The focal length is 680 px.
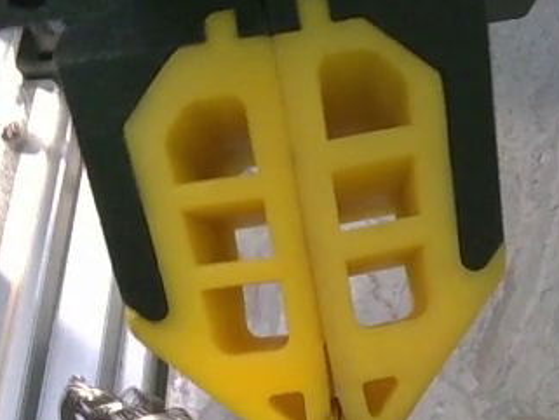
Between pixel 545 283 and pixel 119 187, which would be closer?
pixel 119 187

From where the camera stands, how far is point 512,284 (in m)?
0.26

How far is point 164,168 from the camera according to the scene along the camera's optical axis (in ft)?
0.29

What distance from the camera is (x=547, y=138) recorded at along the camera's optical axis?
0.926 ft

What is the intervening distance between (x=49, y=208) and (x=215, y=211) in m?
0.23

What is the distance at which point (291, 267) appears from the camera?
8.9 cm

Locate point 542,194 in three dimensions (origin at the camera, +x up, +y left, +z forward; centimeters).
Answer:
(0.6, -10.7, 27.1)

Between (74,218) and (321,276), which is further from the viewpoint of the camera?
(74,218)

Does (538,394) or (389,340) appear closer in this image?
(389,340)

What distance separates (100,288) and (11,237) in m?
0.05

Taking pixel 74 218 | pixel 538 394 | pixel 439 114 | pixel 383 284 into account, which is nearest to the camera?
pixel 439 114

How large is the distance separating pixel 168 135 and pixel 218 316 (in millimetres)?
26

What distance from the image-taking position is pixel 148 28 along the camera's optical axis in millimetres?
86

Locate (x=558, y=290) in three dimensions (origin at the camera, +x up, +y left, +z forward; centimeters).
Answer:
(-3.1, -10.7, 25.1)

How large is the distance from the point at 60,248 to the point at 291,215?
0.746 feet

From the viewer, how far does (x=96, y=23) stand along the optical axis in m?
0.09

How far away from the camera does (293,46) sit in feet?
0.27

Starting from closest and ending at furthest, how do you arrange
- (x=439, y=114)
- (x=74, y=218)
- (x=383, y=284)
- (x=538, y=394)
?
(x=439, y=114) → (x=538, y=394) → (x=383, y=284) → (x=74, y=218)

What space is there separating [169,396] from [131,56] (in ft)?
0.64

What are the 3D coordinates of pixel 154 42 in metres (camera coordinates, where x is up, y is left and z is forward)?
(0.020, 0.015, 0.086)

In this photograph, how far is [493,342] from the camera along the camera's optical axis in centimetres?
24.6

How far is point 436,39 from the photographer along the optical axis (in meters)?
0.08
